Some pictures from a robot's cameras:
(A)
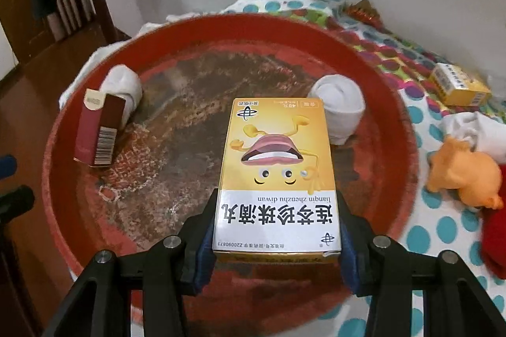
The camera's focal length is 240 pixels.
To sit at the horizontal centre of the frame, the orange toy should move left.
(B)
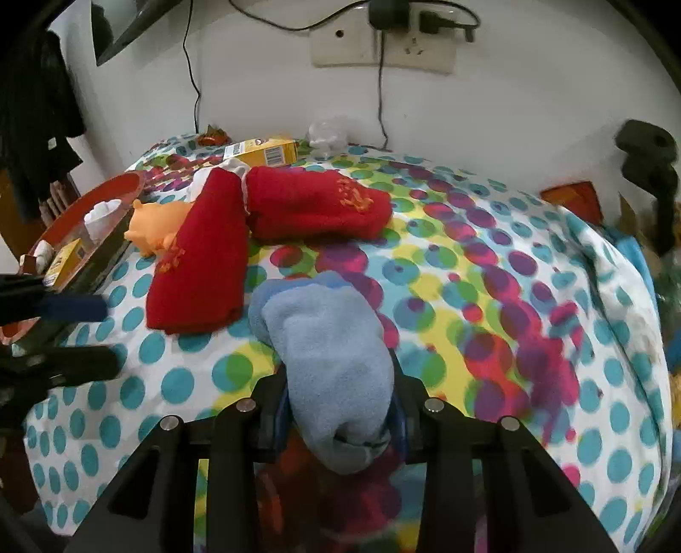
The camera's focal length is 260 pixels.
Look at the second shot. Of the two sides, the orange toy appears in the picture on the left.
